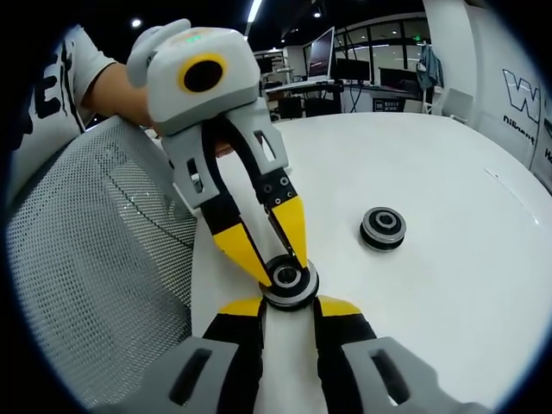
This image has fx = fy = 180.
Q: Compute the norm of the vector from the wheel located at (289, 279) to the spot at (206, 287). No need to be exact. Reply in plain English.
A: Just about 8 cm.
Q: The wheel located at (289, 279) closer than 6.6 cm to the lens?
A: No.
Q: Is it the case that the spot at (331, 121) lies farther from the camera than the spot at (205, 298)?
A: Yes.
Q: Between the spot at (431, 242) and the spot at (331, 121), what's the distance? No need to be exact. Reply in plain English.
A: Estimated: 44 cm.
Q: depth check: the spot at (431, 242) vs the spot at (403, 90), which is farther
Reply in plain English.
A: My answer is the spot at (403, 90).
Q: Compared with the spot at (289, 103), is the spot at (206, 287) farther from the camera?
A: No.
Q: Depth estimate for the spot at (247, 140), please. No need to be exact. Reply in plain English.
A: It's roughly 11 cm from the lens.
